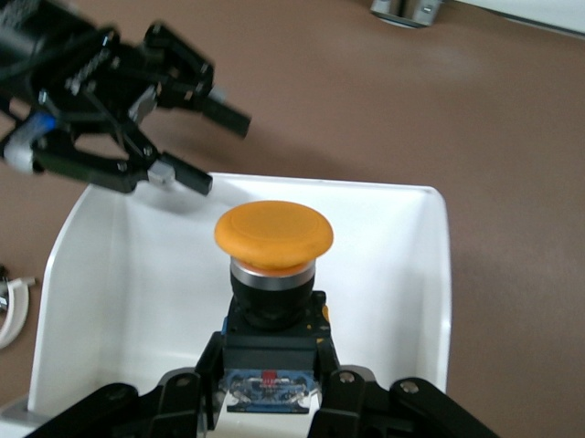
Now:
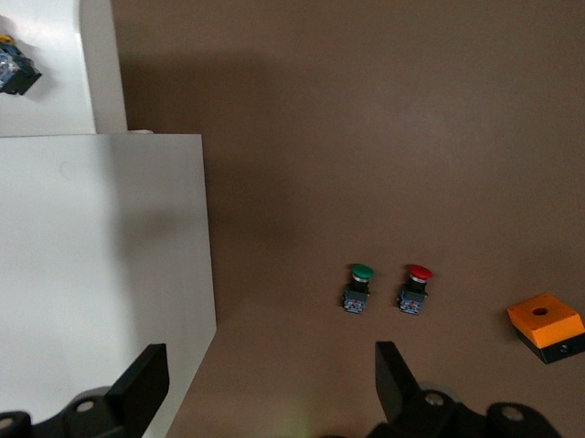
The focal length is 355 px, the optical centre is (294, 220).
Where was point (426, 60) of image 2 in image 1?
out of view
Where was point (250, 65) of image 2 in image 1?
[471, 270]
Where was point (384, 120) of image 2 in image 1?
out of view
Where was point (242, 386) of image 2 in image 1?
out of view
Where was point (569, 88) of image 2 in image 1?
out of view
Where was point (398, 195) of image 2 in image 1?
out of view
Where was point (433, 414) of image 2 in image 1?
on the gripper
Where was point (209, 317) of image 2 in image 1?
out of view
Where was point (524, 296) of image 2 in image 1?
out of view
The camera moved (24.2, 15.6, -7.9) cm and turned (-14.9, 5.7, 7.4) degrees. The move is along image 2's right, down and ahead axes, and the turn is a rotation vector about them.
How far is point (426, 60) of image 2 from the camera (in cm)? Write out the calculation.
In image 1: out of view, so can't triangulate
Depth ~ 52.2 cm
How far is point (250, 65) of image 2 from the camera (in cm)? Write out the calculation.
In image 1: (471, 270)
Lens distortion: small
Without the rotation = (471, 270) rotated by (14.9, -5.7, -7.4) degrees = (428, 157)
Parallax in x = 428 - 250 = 178 px
Pixels from centre = 428 - 294 = 134 px
Depth = (focal length * move right - pixels from centre * move ahead) / parallax = (355 * 24.2 - 134 * (-7.9)) / 178 = (8591 - (-1058.6)) / 178 = 9649.6 / 178 = 54.2 cm
